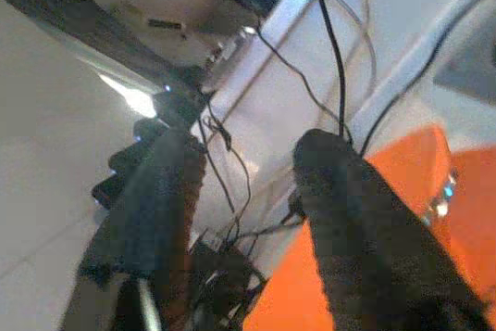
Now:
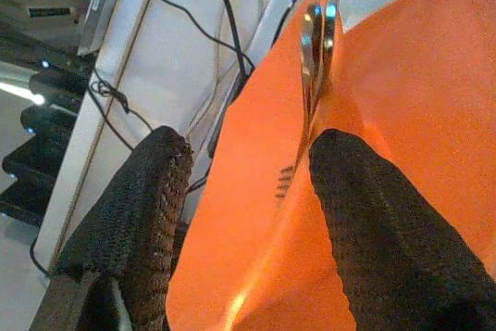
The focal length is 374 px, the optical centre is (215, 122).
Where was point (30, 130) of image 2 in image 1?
[138, 138]
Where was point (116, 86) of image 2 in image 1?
[222, 122]
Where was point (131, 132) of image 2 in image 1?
[225, 167]
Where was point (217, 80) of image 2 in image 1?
hidden
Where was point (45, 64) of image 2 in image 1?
[167, 88]
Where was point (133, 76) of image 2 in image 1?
[240, 118]
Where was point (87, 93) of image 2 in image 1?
[197, 122]
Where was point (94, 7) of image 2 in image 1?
[226, 57]
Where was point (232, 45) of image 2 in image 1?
[336, 115]
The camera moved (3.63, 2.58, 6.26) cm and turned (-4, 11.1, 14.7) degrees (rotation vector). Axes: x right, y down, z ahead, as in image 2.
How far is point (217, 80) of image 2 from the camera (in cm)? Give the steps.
Same point in image 1: hidden, so can't triangulate
Estimated depth ≈ 57.1 cm
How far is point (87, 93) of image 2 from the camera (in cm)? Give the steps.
Same point in image 1: (197, 122)
Lens distortion: small
Corrected for the turn = (197, 122) rotated by (4, -11.1, -14.7) degrees = (121, 110)
Disparity in x = 121 − 87 = 34 px
Pixels from centre = 121 − 215 = -94 px
Depth = (focal length × move right − pixels from centre × move ahead) / disparity = (374 × 3.63 − (-94) × 6.26) / 34 = (1357.62 − (-588.44)) / 34 = 1946.06 / 34 = 57.2 cm
